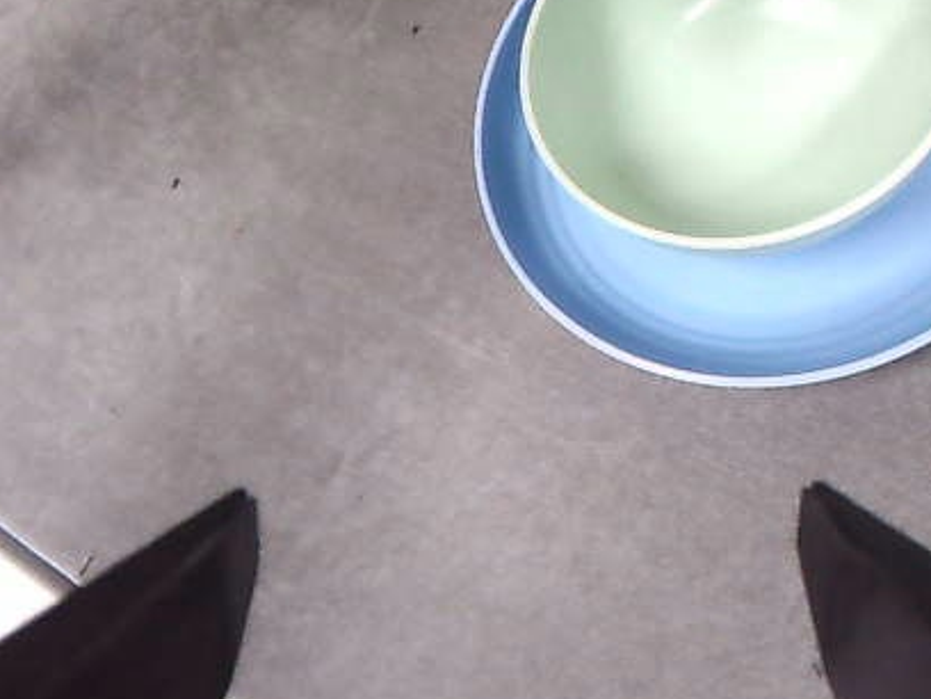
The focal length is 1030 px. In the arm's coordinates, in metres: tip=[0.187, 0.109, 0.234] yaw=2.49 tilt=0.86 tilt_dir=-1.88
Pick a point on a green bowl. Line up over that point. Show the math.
Green bowl: at (733, 83)
Spot straight below the gripper: (781, 658)
Gap right in the picture ≈ 0.002 m
Gap up in the picture ≈ 0.192 m
Picture right, in the arm's axes = (cos(yaw), sin(yaw)) = (cos(2.49), sin(2.49)) = (-0.795, 0.606)
Picture up, in the arm's axes = (-sin(yaw), cos(yaw)) = (-0.606, -0.795)
Move = gap right × picture right + gap up × picture up = 0.002 × (-0.795, 0.606) + 0.192 × (-0.606, -0.795) = (-0.118, -0.151) m
Goal = tip + move = (0.187, 0.109) + (-0.118, -0.151) = (0.069, -0.042) m
Distance to move = √((-0.118)² + (-0.151)²) = 0.192 m
Already lined up (within 0.02 m)? 0.192 ≥ 0.02, so no
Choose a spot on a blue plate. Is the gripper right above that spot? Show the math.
Blue plate: at (824, 309)
Spot straight below the gripper: (781, 658)
Gap right in the picture ≈ 0.024 m
Gap up in the picture ≈ 0.104 m
Picture right, in the arm's axes = (cos(yaw), sin(yaw)) = (cos(2.49), sin(2.49)) = (-0.795, 0.606)
Picture up, in the arm's axes = (-sin(yaw), cos(yaw)) = (-0.606, -0.795)
Move = gap right × picture right + gap up × picture up = 0.024 × (-0.795, 0.606) + 0.104 × (-0.606, -0.795) = (-0.082, -0.068) m
Goal = tip + move = (0.187, 0.109) + (-0.082, -0.068) = (0.105, 0.041) m
Distance to move = √((-0.082)² + (-0.068)²) = 0.107 m
Lined up (within 0.02 m)? 0.107 ≥ 0.02, so no
